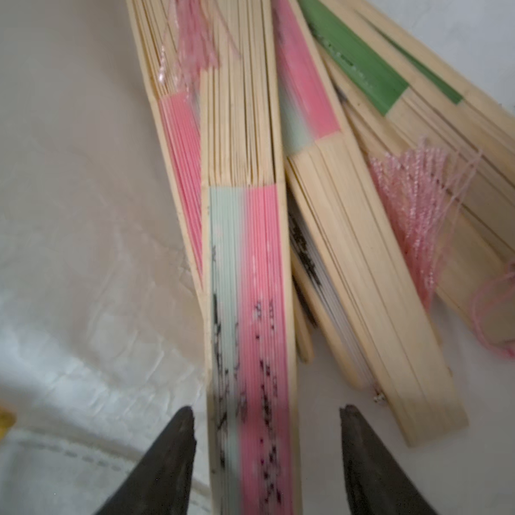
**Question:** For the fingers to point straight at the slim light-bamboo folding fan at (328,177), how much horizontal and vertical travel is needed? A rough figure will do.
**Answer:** right 2 cm; up 7 cm

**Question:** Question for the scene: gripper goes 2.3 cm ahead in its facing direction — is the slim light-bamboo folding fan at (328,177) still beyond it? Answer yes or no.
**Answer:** yes

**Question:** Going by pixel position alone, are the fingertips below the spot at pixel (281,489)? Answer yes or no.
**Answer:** no

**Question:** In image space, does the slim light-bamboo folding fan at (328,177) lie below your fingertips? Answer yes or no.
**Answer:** no

